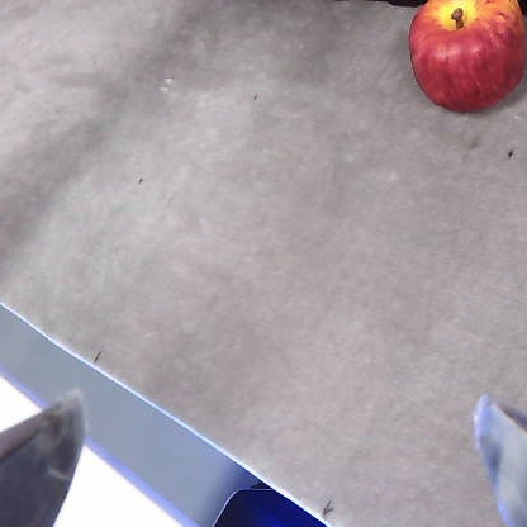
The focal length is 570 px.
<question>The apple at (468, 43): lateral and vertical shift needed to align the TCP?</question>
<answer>10.7 centimetres right, then 9.2 centimetres up</answer>
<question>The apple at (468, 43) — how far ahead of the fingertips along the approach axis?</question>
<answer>25.0 centimetres</answer>
